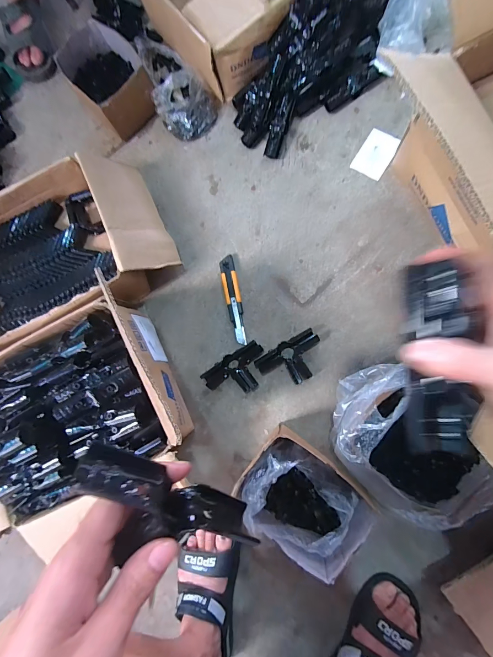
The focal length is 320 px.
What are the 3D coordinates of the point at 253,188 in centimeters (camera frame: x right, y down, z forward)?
(1.5, -30.4, 68.7)

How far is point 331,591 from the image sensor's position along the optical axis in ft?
1.962

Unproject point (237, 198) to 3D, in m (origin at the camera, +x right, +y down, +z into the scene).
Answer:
(-0.019, -0.284, 0.690)

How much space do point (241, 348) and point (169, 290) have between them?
209 mm

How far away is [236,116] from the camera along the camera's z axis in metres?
0.701

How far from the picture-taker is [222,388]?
0.648 m

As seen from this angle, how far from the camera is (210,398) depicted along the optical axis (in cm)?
65.3

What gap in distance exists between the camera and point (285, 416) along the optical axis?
2.043 ft

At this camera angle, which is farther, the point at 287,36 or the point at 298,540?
the point at 287,36

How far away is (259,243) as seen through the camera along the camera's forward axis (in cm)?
67.1

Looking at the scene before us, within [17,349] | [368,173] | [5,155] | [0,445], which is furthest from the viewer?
[5,155]

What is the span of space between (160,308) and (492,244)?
575 millimetres

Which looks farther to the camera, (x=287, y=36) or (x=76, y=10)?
(x=76, y=10)

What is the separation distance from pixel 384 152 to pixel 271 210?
25.8 centimetres

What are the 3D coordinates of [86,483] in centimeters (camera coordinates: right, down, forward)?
(-9.3, 9.0, 18.4)

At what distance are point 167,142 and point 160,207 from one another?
0.521 ft

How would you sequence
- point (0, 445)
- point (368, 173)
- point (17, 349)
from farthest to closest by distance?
point (368, 173), point (17, 349), point (0, 445)

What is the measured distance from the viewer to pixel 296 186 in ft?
2.212

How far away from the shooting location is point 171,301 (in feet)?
2.255

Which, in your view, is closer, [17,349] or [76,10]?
[17,349]

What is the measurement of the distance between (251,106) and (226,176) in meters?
0.148

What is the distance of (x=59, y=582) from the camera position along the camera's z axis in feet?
0.547

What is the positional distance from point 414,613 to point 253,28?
3.549 feet
